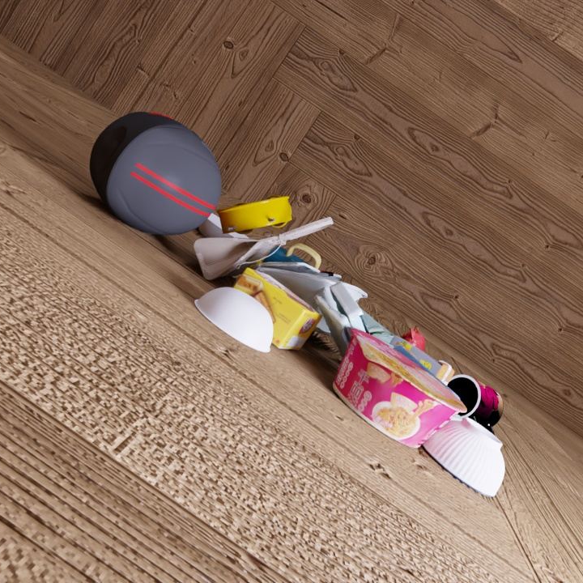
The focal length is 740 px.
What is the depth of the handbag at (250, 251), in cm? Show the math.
Edges: (193, 247), (333, 224)
True size ≈ 21.9 cm
Size in pixels = sqrt((333 - 193)^2 + (247 - 224)^2) = 142 px
Distance = focal length * true size / size in pixels = 740 * 21.9 / 142 = 114.1 cm
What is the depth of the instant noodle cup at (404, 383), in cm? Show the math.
Edges: (351, 332), (465, 410)
True size ≈ 17.7 cm
Size in pixels = sqrt((465 - 351)^2 + (410 - 332)^2) = 138 px
Distance = focal length * true size / size in pixels = 740 * 17.7 / 138 = 94.9 cm
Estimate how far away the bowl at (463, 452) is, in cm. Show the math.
Edges: (434, 433), (501, 486)
True size ≈ 11.2 cm
Size in pixels = sqrt((501 - 434)^2 + (486 - 433)^2) = 85 px
Distance = focal length * true size / size in pixels = 740 * 11.2 / 85 = 97.5 cm
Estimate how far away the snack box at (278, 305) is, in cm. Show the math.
Edges: (236, 279), (311, 335)
True size ≈ 12.6 cm
Size in pixels = sqrt((311 - 236)^2 + (335 - 279)^2) = 94 px
Distance = focal length * true size / size in pixels = 740 * 12.6 / 94 = 99.2 cm
